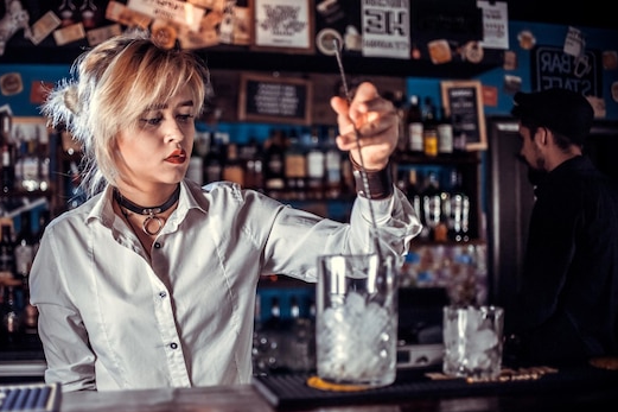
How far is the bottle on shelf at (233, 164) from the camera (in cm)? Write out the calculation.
Endpoints: (234, 143), (234, 183)
Actual size ≈ 23.3 cm
Apparent size = 183 - 143 = 40 px
Focal length ≈ 670 px
Depth = focal length * actual size / apparent size = 670 * 23.3 / 40 = 390.3 cm
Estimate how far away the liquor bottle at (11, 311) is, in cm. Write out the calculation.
Endpoints: (8, 286), (13, 342)
Actual size ≈ 31.7 cm
Apparent size = sqrt((13 - 8)^2 + (342 - 286)^2) = 56 px
Depth = focal length * actual size / apparent size = 670 * 31.7 / 56 = 379.3 cm
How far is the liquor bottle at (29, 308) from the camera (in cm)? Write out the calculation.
Endpoints: (27, 277), (29, 333)
Actual size ≈ 31.7 cm
Apparent size = sqrt((29 - 27)^2 + (333 - 277)^2) = 56 px
Depth = focal length * actual size / apparent size = 670 * 31.7 / 56 = 379.3 cm
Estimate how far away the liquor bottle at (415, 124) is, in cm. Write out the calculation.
Endpoints: (413, 95), (416, 152)
Actual size ≈ 36.0 cm
Apparent size = sqrt((416 - 413)^2 + (152 - 95)^2) = 57 px
Depth = focal length * actual size / apparent size = 670 * 36.0 / 57 = 423.2 cm
